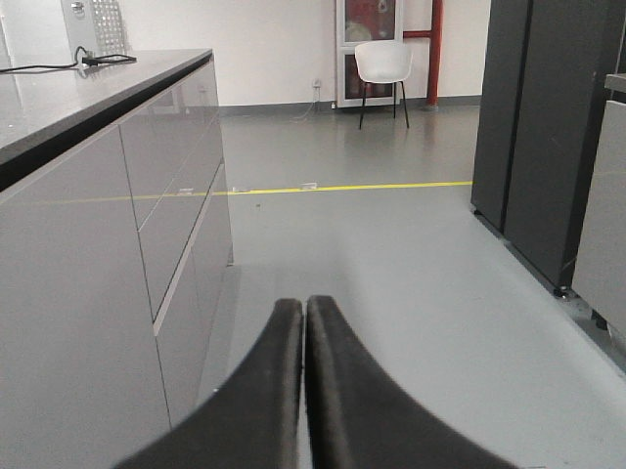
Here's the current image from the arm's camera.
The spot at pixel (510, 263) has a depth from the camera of 2025 millimetres.
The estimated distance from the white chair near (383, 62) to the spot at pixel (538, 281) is 3093 millimetres.
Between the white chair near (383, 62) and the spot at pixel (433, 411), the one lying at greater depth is the white chair near (383, 62).
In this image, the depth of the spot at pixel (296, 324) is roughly 101 millimetres.
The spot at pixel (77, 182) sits 609 millimetres from the camera.
